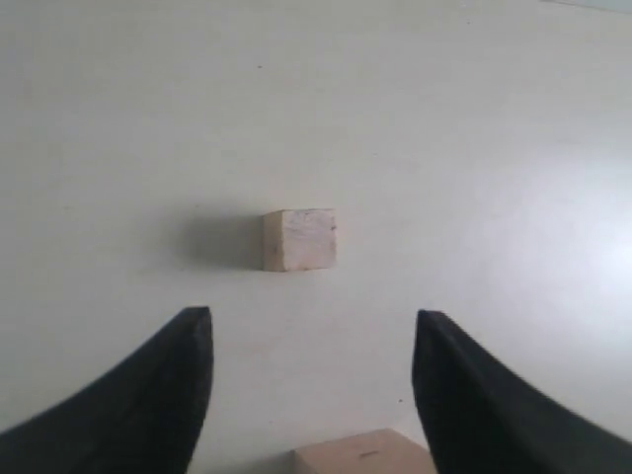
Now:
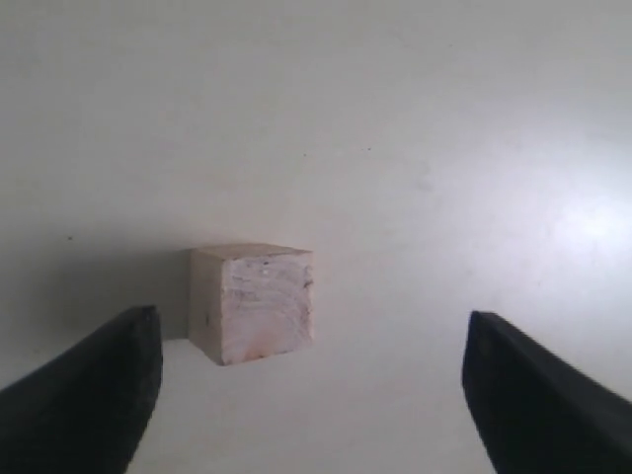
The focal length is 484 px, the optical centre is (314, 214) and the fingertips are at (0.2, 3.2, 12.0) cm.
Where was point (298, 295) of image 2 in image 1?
[328, 234]
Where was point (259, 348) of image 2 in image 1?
[305, 263]
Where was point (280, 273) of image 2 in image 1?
[316, 220]
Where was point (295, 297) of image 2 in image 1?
[326, 235]
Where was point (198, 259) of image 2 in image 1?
[268, 218]
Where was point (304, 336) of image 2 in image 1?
[332, 259]
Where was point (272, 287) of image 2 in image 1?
[312, 228]
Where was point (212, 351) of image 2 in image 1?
[278, 266]
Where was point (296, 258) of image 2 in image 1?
[325, 212]
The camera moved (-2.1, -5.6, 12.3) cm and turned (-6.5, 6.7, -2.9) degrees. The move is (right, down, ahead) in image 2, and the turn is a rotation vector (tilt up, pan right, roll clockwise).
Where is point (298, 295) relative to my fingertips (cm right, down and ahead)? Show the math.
Match in image 1: (328, 234)
Lens distortion: small
Corrected for the turn = (328, 234) rotated by (6.5, -6.7, 2.9) degrees = (272, 178)
Parallax in y = 178 - 295 = -117 px
Pixels from centre = 178 - 214 = -36 px
Depth = (focal length × move down - pixels from centre × move ahead) / parallax = (484 × (-5.6) - (-36) × 12.3) / (-117) = (-2710.4 - (-442.8)) / (-117) = -2267.6 / (-117) = 19.4 cm
Right of the camera = (x - centre x) × depth / focal length = (298 - 314) × 19.4 / 484 = -0.6 cm
Down from the camera = (y - centre y) × depth / focal length = (295 - 214) × 19.4 / 484 = 3.2 cm
Offset = (right, down, depth) - fingertips = (-0.6, 3.2, 19.4) - (0.2, 3.2, 12.0) = (-0.8, 0.0, 7.4) cm
If I closed now, would that point be between the fingertips? no
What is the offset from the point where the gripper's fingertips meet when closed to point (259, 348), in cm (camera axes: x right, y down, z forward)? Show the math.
Match in image 1: (305, 263)
Lens distortion: small
Corrected for the turn = (305, 263) rotated by (6.5, -6.7, 2.9) degrees = (247, 206)
Parallax in y = 206 - 348 = -142 px
Pixels from centre = 206 - 214 = -8 px
Depth = (focal length × move down - pixels from centre × move ahead) / parallax = (484 × (-5.6) - (-8) × 12.3) / (-142) = (-2710.4 - (-98.4)) / (-142) = -2612 / (-142) = 18.4 cm
Right of the camera = (x - centre x) × depth / focal length = (259 - 314) × 18.4 / 484 = -2.1 cm
Down from the camera = (y - centre y) × depth / focal length = (348 - 214) × 18.4 / 484 = 5.1 cm
Offset = (right, down, depth) - fingertips = (-2.1, 5.1, 18.4) - (0.2, 3.2, 12.0) = (-2.3, 1.9, 6.4) cm
If I closed now, would that point be between the fingertips? no
